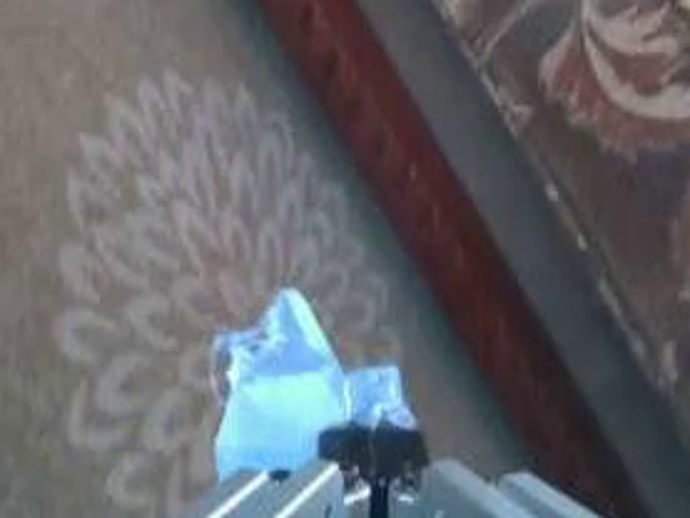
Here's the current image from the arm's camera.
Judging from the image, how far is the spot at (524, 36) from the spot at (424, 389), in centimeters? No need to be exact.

39 cm.

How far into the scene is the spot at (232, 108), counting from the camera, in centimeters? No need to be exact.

85 cm.

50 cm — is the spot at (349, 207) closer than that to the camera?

No.

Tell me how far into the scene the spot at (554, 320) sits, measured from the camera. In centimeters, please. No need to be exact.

87 cm.

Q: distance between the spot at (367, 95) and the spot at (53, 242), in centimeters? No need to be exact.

32 cm.

